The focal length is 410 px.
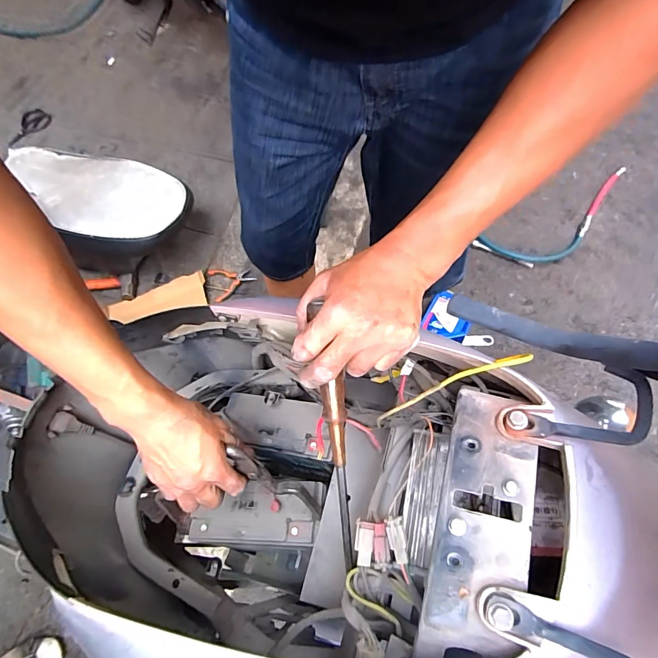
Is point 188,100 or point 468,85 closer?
point 468,85

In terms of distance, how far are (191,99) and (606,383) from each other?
1.678 meters

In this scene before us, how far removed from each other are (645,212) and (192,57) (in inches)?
68.36

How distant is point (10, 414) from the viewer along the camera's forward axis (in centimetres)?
72.2

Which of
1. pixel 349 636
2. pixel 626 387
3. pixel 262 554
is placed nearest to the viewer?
pixel 349 636

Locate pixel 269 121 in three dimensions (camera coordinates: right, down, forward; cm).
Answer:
(-7.4, -25.7, 53.4)

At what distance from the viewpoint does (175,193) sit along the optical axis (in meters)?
1.144

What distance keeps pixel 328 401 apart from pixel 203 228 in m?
1.142

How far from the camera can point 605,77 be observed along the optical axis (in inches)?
11.18

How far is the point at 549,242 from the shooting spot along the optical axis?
48.93 inches

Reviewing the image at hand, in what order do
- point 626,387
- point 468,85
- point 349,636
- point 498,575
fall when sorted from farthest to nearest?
1. point 626,387
2. point 468,85
3. point 349,636
4. point 498,575

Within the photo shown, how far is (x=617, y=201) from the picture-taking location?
4.313ft

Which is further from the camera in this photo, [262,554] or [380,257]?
[262,554]

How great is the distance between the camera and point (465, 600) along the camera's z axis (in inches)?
9.46

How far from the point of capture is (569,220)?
4.186 ft

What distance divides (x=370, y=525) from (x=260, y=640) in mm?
154

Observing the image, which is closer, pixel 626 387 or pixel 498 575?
pixel 498 575

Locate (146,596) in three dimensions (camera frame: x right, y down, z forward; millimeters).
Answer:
(-225, 331, 471)

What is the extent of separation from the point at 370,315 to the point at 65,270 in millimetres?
235

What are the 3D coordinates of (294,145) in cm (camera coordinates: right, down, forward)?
(-4.5, -23.6, 55.3)

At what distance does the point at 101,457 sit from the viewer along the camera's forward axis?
55.8cm

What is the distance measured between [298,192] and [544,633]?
0.570m

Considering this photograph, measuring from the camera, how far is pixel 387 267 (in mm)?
337
